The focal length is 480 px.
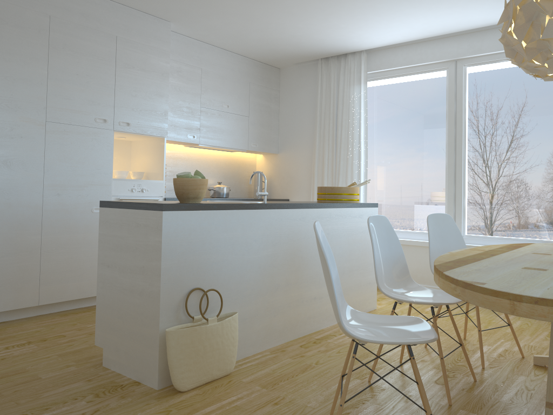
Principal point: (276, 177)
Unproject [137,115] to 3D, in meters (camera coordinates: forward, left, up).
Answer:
(4.46, 1.29, 0.58)

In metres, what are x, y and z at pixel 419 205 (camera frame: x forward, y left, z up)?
(5.25, -1.57, -0.30)

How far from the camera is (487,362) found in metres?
2.96

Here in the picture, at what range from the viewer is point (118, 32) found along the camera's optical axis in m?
4.31

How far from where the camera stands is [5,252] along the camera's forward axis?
140 inches

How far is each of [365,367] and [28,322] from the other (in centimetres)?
253

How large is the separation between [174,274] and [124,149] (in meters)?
2.82

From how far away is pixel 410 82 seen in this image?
5.37 meters

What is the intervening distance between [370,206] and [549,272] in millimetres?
2346

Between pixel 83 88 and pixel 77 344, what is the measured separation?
2086 mm

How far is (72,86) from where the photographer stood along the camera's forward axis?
13.0ft

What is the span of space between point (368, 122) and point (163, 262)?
12.4 ft

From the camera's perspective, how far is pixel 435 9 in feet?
14.2

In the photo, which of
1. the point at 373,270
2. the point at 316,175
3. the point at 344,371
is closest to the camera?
the point at 344,371

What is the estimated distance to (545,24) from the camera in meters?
2.18

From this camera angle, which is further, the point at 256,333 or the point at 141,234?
the point at 256,333

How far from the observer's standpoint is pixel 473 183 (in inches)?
193

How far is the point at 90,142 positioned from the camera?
409 cm

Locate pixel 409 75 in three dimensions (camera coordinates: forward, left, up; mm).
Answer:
(5373, -1490, 1139)

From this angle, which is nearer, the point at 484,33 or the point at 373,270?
the point at 373,270

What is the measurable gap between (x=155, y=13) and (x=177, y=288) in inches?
118

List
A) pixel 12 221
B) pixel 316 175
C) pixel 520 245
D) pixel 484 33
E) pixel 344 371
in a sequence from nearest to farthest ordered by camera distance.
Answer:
1. pixel 344 371
2. pixel 520 245
3. pixel 12 221
4. pixel 484 33
5. pixel 316 175
